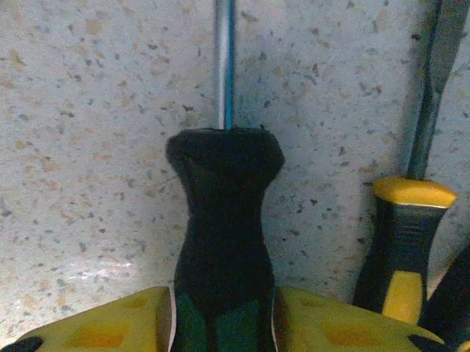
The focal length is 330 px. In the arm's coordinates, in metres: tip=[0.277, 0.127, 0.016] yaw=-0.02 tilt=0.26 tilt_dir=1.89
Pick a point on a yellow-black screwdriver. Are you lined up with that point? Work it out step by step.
Yellow-black screwdriver: at (403, 246)
Where the gripper would land: (222, 303)
Offset right in the picture: about 0.046 m
Offset up in the picture: about 0.021 m
Picture right, in the arm's axes = (cos(yaw), sin(yaw)) = (cos(-0.02), sin(-0.02)) = (1.000, -0.020)
Picture up, in the arm's axes = (-sin(yaw), cos(yaw)) = (0.020, 1.000)
Move = offset right * picture right + offset up * picture up = 0.046 * (1.000, -0.020) + 0.021 * (0.020, 1.000) = (0.046, 0.020) m
New position = tip + move = (0.277, 0.127) + (0.046, 0.020) = (0.323, 0.147) m
Distance to move = sqrt(0.046^2 + 0.020^2) = 0.050 m
Lined up (within 0.02 m)? 0.050 >= 0.02, so no
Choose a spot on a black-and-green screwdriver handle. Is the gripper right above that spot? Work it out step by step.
Black-and-green screwdriver handle: at (225, 213)
Where the gripper would land: (222, 303)
Offset right in the picture: about 0.003 m
Offset up in the picture: about 0.033 m
Picture right, in the arm's axes = (cos(yaw), sin(yaw)) = (cos(-0.02), sin(-0.02)) = (1.000, -0.020)
Picture up, in the arm's axes = (-sin(yaw), cos(yaw)) = (0.020, 1.000)
Move = offset right * picture right + offset up * picture up = 0.003 * (1.000, -0.020) + 0.033 * (0.020, 1.000) = (0.004, 0.033) m
New position = tip + move = (0.277, 0.127) + (0.004, 0.033) = (0.281, 0.160) m
Distance to move = sqrt(0.004^2 + 0.033^2) = 0.033 m
Lined up (within 0.02 m)? 0.033 >= 0.02, so no
